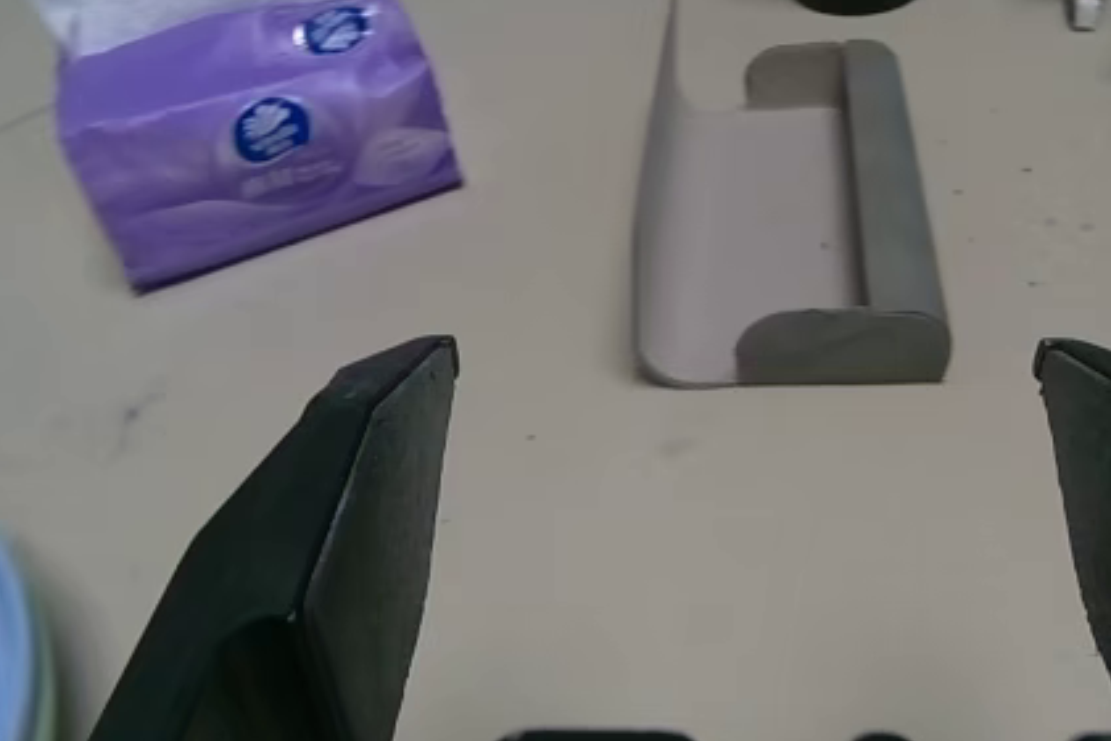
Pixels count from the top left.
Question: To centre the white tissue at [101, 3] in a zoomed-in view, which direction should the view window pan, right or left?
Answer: left

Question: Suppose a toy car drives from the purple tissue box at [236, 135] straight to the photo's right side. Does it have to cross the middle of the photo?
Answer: yes

